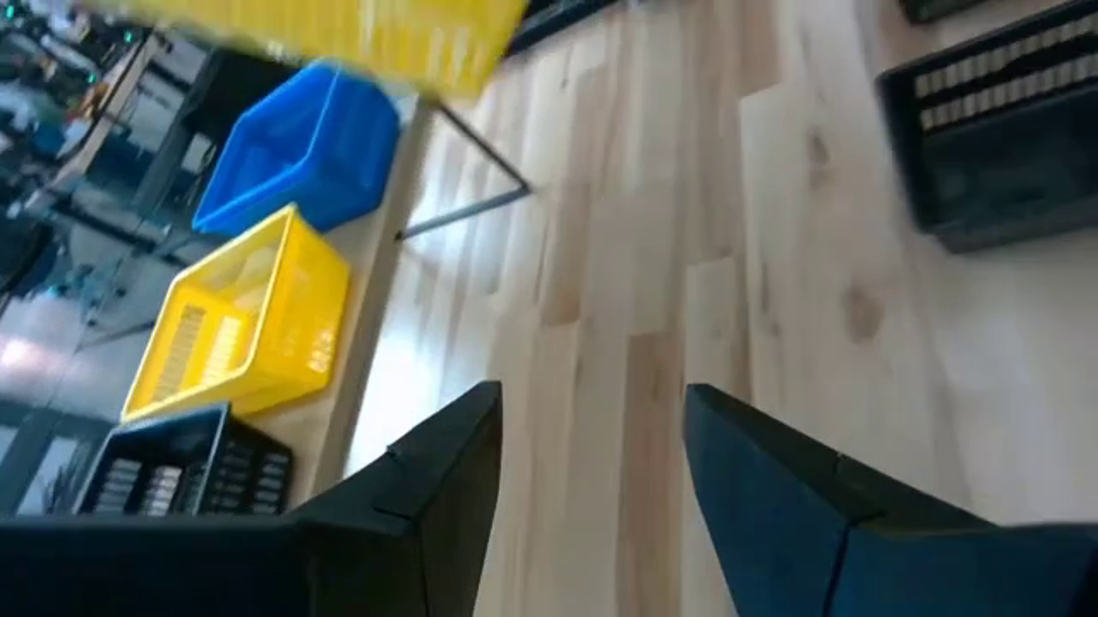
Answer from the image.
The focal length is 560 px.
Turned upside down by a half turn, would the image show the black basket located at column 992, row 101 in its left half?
yes
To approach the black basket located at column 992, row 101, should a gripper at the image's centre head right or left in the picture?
right
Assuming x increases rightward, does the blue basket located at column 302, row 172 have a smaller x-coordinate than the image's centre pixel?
yes
